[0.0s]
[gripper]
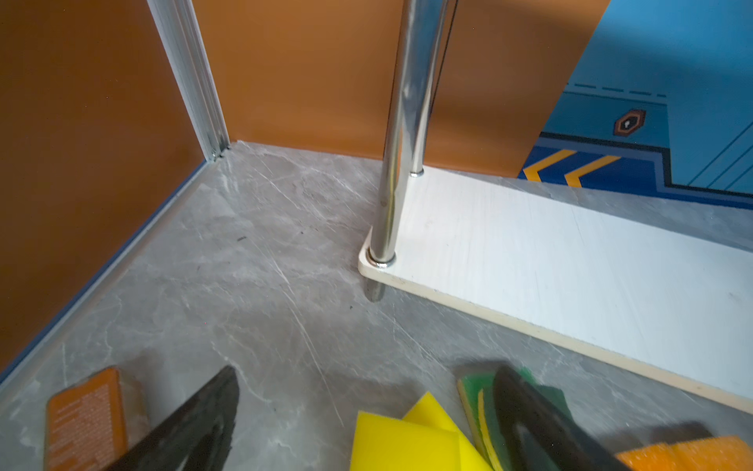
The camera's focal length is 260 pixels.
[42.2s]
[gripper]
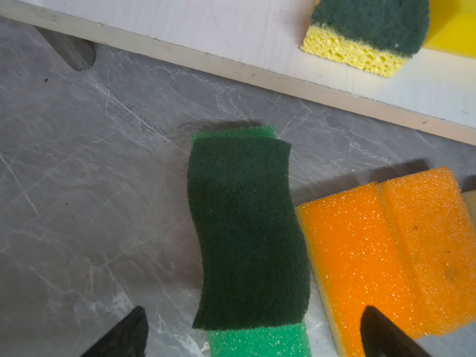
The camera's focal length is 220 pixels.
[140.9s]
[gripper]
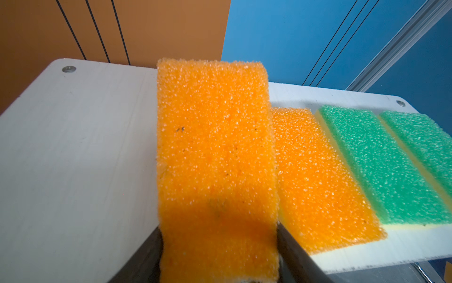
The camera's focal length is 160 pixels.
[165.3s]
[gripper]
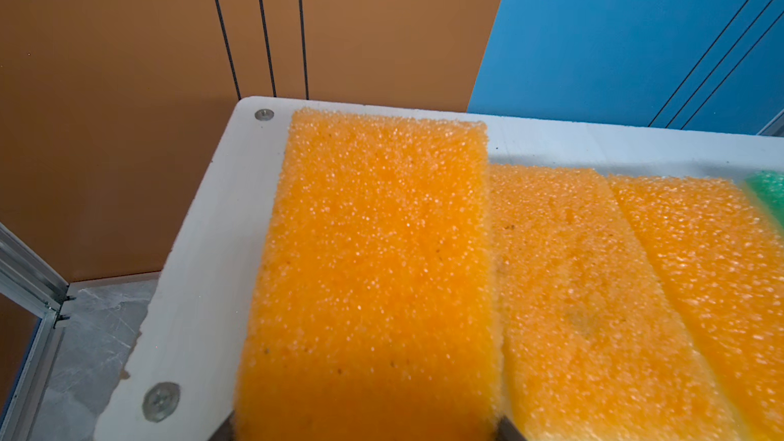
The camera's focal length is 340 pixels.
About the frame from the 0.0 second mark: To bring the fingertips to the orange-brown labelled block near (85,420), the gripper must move 0.190 metres to the left, 0.100 metres down and 0.046 metres forward.
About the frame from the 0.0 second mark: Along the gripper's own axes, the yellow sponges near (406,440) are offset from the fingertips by 0.028 metres to the right, 0.109 metres down and 0.038 metres forward.
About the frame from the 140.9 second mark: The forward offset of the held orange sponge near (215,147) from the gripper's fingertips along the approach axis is 0.008 metres.
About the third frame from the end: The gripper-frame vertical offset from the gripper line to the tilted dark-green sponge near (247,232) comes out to 0.006 metres up.
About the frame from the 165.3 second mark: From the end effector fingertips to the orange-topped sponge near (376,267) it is 0.041 metres.
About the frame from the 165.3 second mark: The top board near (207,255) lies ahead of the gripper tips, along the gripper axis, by 0.073 metres.
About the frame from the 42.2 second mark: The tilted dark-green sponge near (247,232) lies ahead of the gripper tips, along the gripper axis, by 0.052 metres.
